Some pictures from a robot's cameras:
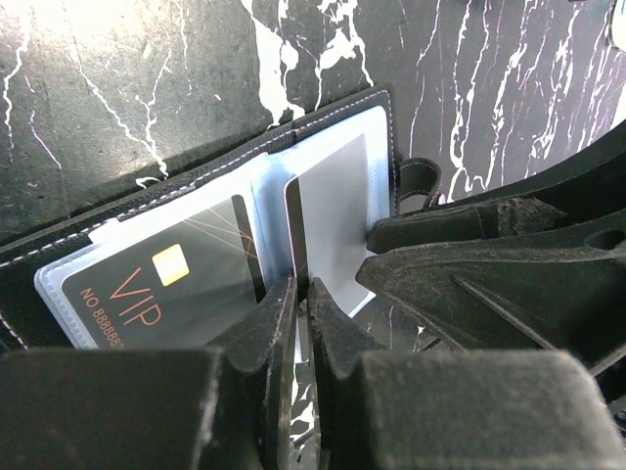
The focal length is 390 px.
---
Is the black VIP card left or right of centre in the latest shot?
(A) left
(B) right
A
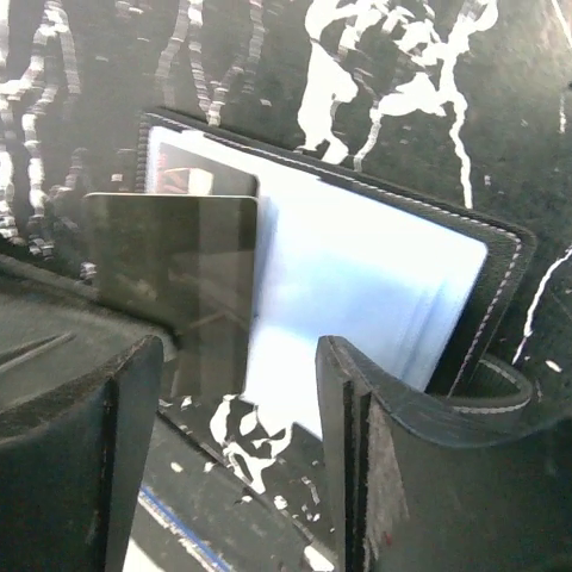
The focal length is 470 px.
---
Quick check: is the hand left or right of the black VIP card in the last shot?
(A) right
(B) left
A
